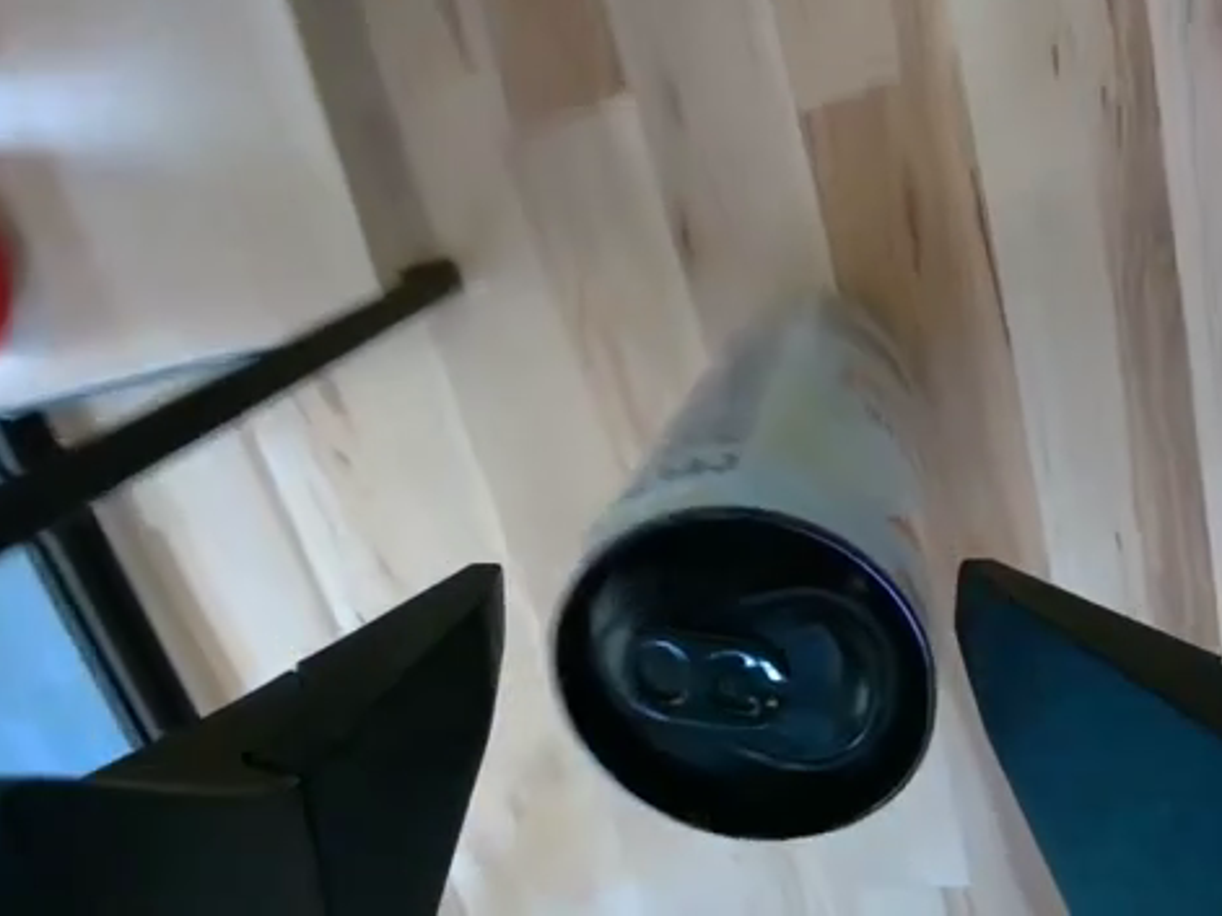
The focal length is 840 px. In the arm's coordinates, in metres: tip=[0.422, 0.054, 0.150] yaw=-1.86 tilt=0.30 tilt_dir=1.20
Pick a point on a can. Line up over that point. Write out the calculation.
Can: at (740, 634)
Where the gripper would land: (739, 603)
Gap right in the picture ≈ 0.000 m
Gap up in the picture ≈ -0.004 m
Picture right, in the arm's axes = (cos(yaw), sin(yaw)) = (cos(-1.86), sin(-1.86)) = (-0.285, -0.958)
Picture up, in the arm's axes = (-sin(yaw), cos(yaw)) = (0.958, -0.285)
Move = gap right · picture right + gap up · picture up = 0.000 · (-0.285, -0.958) + (-0.004) · (0.958, -0.285) = (-0.004, 0.001) m
Goal = tip + move = (0.422, 0.054) + (-0.004, 0.001) = (0.418, 0.055) m
Distance to move = √((-0.004)² + 0.001²) = 0.004 m
Lined up already (within 0.02 m)? 0.004 < 0.02, so yes
